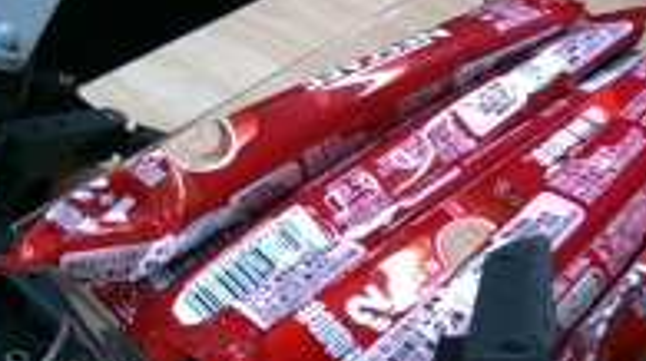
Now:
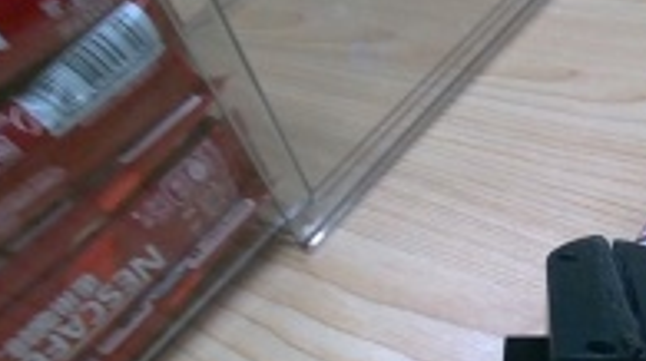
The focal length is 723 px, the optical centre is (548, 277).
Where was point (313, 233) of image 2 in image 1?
out of view
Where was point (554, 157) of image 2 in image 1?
out of view
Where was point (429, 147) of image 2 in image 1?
out of view
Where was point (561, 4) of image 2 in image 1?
out of view
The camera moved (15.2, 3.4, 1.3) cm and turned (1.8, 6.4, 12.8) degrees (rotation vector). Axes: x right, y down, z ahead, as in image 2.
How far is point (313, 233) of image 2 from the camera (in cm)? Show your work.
Match in image 1: out of view, so can't triangulate
Estimated depth ≈ 21.3 cm
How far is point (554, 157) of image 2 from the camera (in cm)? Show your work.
Match in image 1: out of view, so can't triangulate
Estimated depth ≈ 22.6 cm
